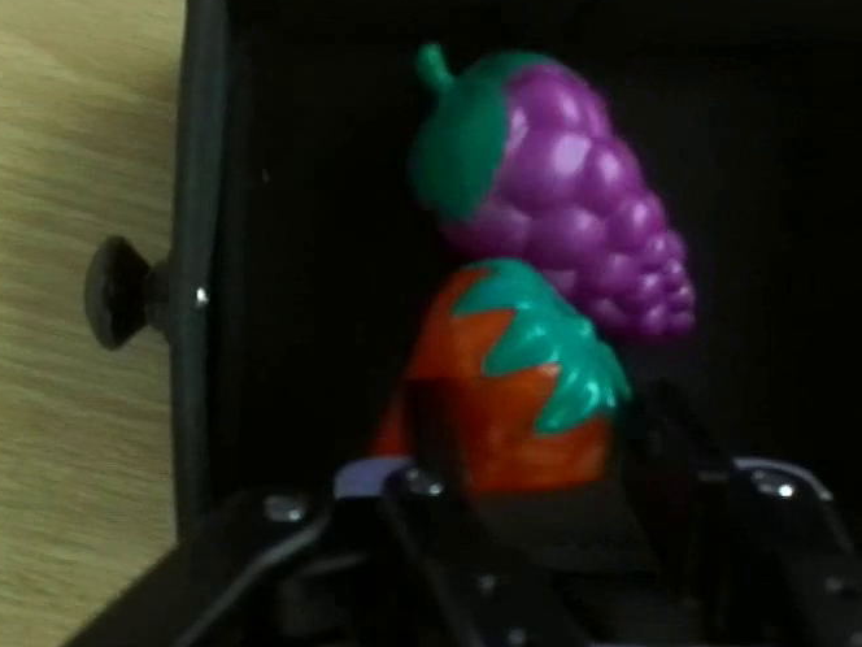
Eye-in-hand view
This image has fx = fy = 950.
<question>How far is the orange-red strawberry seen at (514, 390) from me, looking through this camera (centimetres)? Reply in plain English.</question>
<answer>The distance between the lens and the orange-red strawberry seen at (514, 390) is 16.4 centimetres.</answer>
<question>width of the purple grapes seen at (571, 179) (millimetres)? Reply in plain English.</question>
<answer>To fit around the purple grapes seen at (571, 179), the fingers should spread 40 millimetres.</answer>
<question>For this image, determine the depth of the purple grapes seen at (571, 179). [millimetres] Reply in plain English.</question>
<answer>The distance between the lens and the purple grapes seen at (571, 179) is 184 millimetres.</answer>
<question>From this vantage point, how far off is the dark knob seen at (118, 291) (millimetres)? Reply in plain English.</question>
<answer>Along the camera's viewing axis, the dark knob seen at (118, 291) is 197 millimetres out.</answer>
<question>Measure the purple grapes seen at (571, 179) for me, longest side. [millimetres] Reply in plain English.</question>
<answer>In real life, the purple grapes seen at (571, 179) is about 65 millimetres long.</answer>
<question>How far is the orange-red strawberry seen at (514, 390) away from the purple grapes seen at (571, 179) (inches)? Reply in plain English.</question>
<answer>In the real scene, the orange-red strawberry seen at (514, 390) and the purple grapes seen at (571, 179) are separated by 1.8 inches, point to point.</answer>
